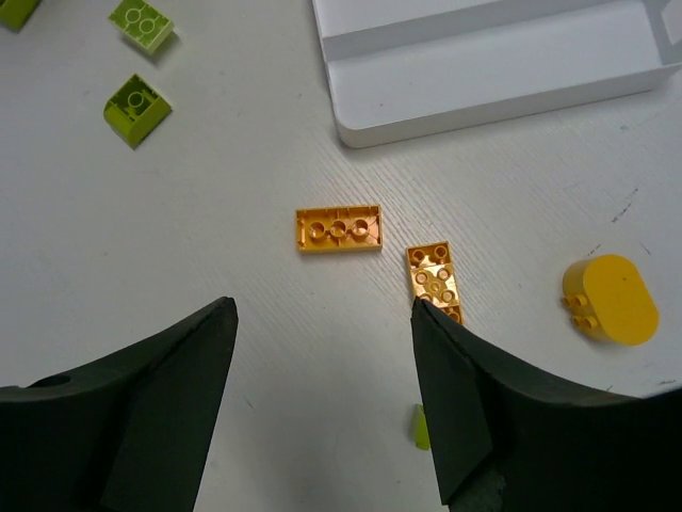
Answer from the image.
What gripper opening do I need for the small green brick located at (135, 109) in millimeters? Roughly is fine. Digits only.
45
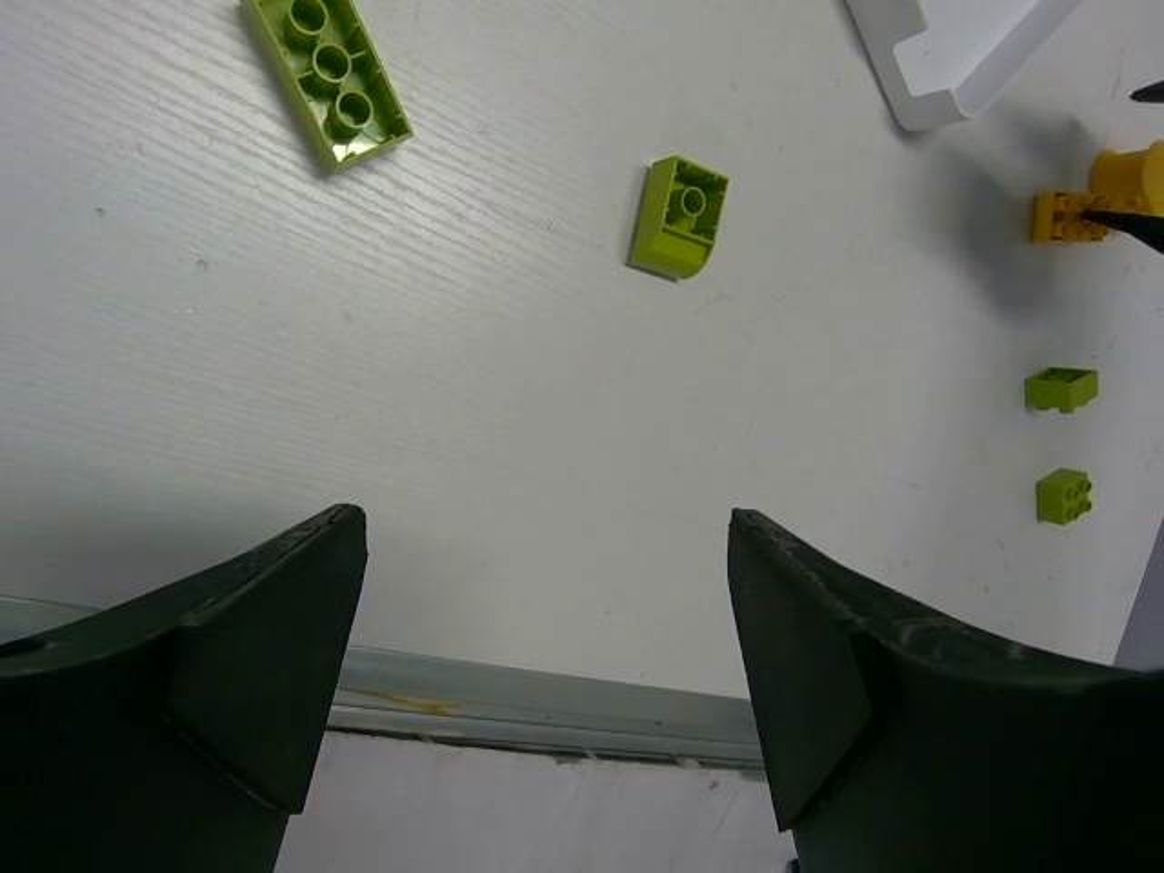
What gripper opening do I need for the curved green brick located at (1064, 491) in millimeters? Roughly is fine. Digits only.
38
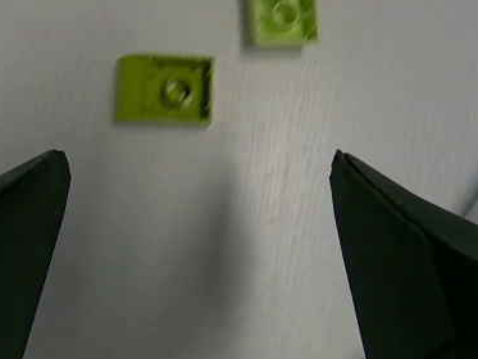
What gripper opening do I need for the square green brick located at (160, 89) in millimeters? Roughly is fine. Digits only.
44
